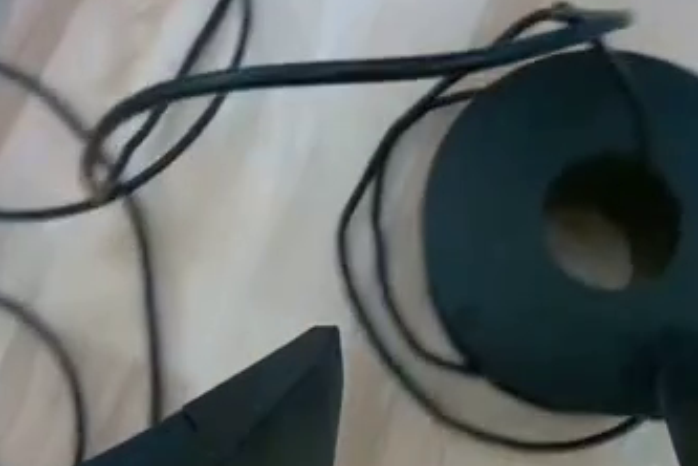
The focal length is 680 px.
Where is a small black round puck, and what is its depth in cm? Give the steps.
Pixel: (680, 175)
Edges: (612, 66), (612, 412)
Apparent span = 412 − 66 = 346 px
True span ≈ 6.3 cm
Depth = focal length × true span ÷ apparent span = 680 × 6.3 ÷ 346 = 12.4 cm
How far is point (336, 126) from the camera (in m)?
0.162
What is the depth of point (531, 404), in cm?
11.7
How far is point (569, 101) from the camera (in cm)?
12.7
